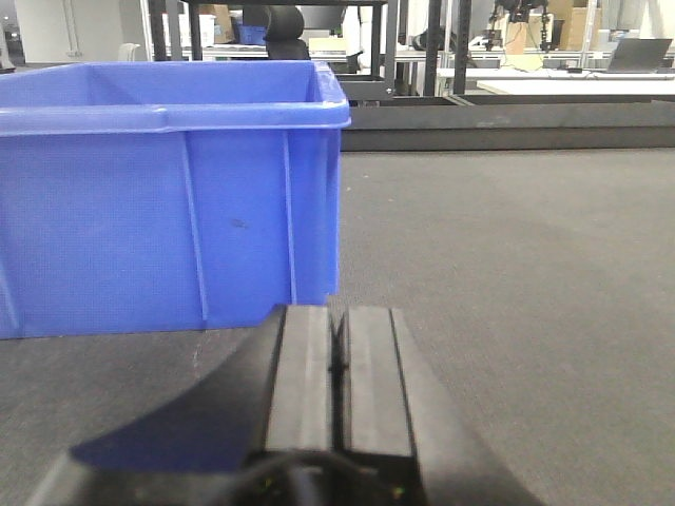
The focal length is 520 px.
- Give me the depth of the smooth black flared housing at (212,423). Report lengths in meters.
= 0.074
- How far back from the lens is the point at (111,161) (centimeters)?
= 34.0
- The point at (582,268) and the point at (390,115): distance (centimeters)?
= 53.9
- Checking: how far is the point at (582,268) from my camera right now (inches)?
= 20.5
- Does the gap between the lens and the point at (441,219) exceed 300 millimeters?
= yes
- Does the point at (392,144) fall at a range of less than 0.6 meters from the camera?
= no
